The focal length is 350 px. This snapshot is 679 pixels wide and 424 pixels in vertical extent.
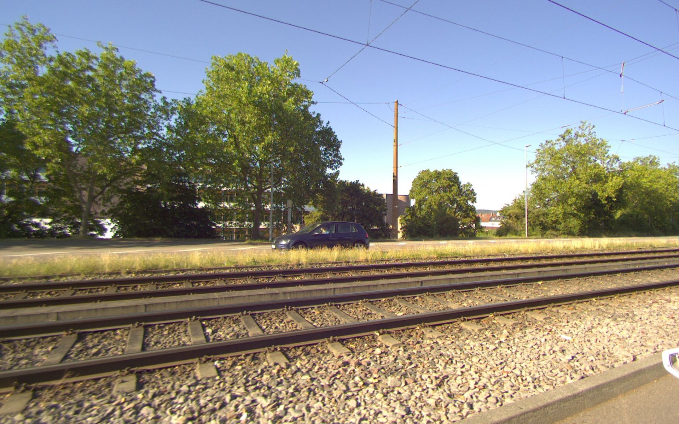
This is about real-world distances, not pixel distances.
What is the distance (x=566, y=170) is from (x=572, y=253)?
35.8m

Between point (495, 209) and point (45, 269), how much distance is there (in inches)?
1720

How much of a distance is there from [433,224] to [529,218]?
45.6ft

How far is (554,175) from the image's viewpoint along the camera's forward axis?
48.0m

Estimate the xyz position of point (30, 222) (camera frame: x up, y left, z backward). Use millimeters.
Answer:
(-560, 22908, -25616)

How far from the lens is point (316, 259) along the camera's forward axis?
10.3 metres

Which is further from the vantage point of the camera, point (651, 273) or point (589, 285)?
point (651, 273)

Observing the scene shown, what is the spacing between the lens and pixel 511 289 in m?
6.91

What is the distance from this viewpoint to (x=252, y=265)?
30.8ft

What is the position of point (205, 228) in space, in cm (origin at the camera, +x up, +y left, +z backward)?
(-106, 1046, -2671)

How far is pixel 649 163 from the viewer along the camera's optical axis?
6653 cm

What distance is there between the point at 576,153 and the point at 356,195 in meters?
28.4

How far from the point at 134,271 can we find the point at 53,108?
1555 centimetres

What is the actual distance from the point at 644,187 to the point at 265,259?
6872 centimetres

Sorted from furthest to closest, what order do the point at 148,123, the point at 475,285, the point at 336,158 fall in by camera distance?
the point at 336,158 > the point at 148,123 > the point at 475,285

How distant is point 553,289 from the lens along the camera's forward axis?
6922 millimetres

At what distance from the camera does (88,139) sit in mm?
18739

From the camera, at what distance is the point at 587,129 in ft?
145

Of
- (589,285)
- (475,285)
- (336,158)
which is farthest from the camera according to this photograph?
(336,158)

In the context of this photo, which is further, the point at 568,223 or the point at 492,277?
the point at 568,223

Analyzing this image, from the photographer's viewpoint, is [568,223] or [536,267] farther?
[568,223]

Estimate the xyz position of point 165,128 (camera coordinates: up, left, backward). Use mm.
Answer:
(5502, 11689, -23039)

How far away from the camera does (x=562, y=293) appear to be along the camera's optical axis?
19.9ft
